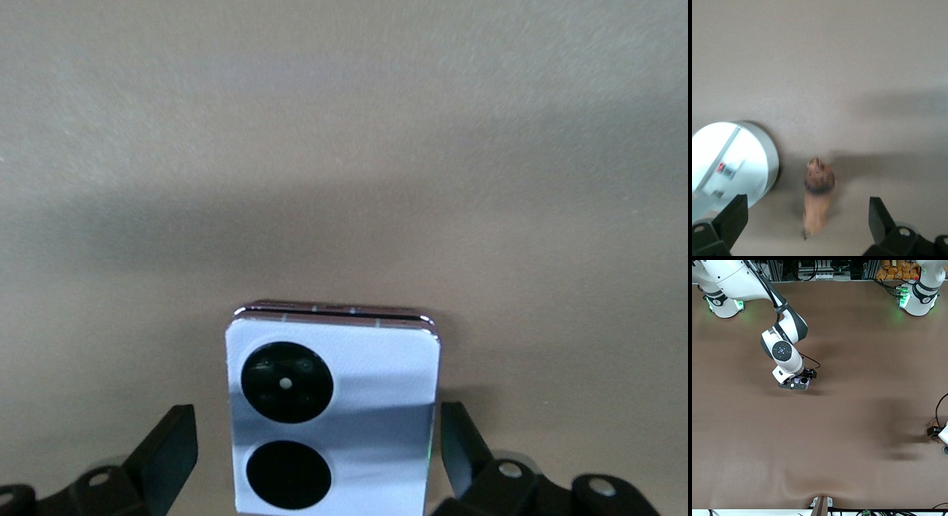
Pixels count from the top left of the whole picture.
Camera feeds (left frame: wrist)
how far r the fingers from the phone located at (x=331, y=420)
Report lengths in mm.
22 mm

